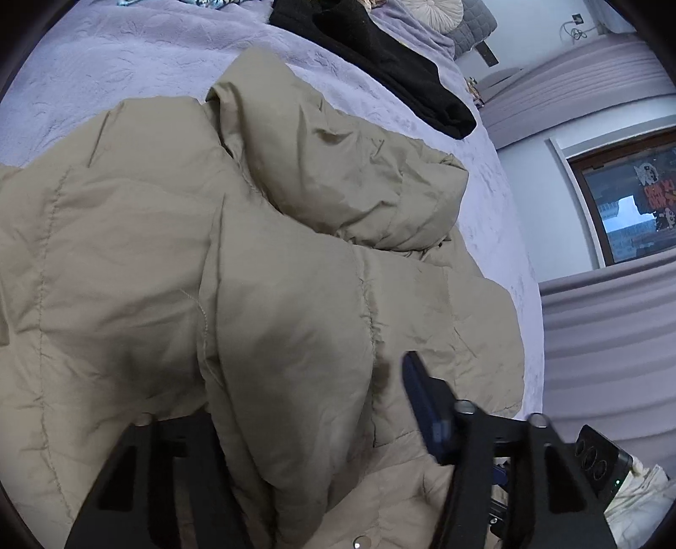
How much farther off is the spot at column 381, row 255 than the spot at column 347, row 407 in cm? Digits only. 5.6
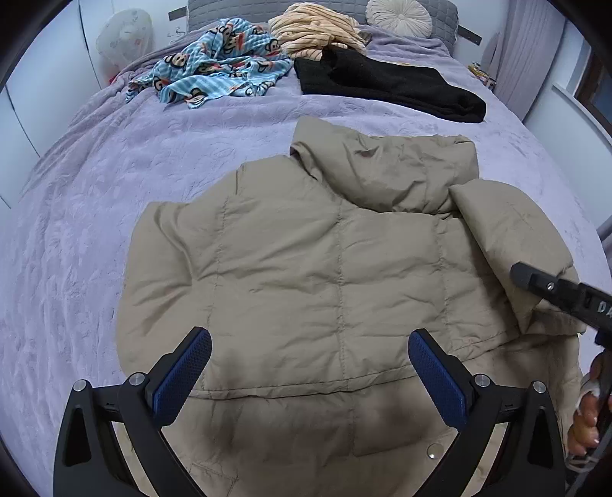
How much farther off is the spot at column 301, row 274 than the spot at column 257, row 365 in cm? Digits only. 3.0
